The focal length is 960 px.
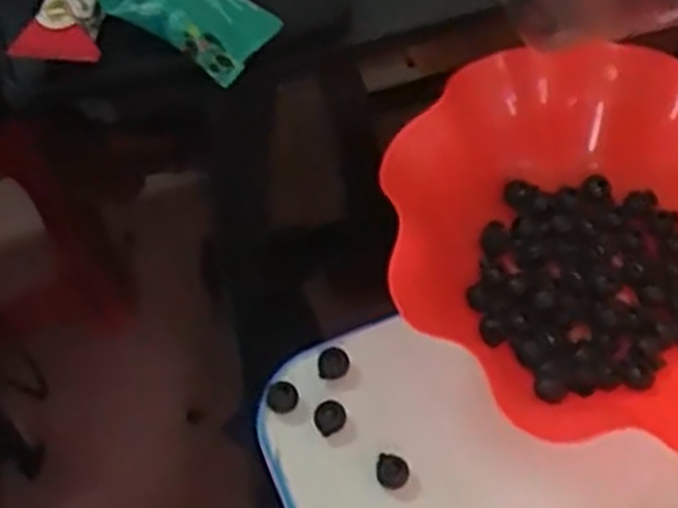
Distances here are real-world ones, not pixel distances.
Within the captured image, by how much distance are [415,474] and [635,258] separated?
171 mm

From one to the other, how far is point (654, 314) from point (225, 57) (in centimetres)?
25.6

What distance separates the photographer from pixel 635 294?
0.513m

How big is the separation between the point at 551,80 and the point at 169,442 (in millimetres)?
765

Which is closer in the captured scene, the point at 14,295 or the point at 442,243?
the point at 442,243

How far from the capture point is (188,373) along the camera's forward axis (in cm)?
119.0

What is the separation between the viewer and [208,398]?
1.169 m

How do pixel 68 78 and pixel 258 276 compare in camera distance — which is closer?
pixel 68 78

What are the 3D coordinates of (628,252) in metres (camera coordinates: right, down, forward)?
(0.157, -0.001, 0.517)

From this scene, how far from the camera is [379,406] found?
1.563 ft

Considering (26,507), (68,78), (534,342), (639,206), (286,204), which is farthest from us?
(26,507)

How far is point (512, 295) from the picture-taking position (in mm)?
502

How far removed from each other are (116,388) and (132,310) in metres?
0.101

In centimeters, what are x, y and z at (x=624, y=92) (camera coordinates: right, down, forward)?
(16.3, -9.2, 54.1)

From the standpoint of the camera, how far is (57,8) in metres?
0.425

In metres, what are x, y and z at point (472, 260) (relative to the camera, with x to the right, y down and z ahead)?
(0.071, 0.004, 0.511)

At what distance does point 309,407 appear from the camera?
47.9 centimetres

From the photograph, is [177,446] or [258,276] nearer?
[258,276]

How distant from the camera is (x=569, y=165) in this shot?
0.528 meters

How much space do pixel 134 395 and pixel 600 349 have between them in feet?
2.621

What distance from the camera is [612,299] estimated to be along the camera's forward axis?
496 mm

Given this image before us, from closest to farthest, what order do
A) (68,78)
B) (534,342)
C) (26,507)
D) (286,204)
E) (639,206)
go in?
(68,78), (534,342), (639,206), (286,204), (26,507)

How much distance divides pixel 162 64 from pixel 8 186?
37.39 inches
